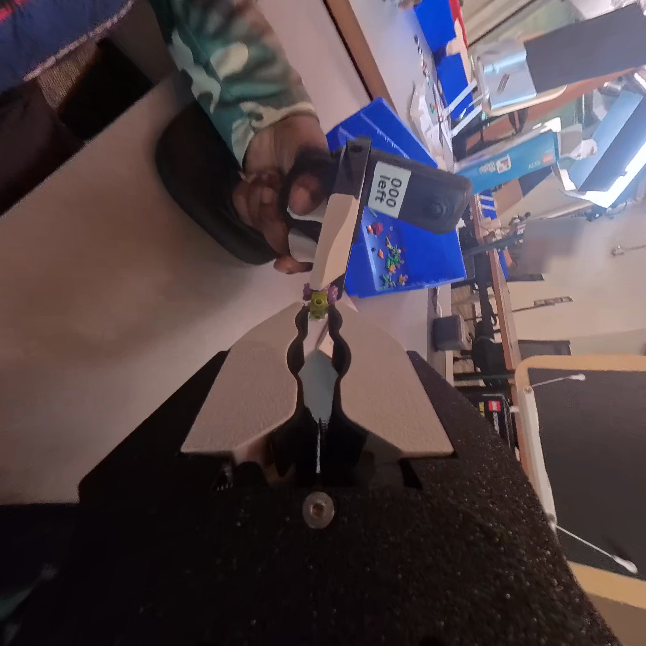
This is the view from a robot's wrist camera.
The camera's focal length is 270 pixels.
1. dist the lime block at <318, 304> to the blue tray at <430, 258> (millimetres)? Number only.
475
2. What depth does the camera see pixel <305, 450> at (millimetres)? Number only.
239
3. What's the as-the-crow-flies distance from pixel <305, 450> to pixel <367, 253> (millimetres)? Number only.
221
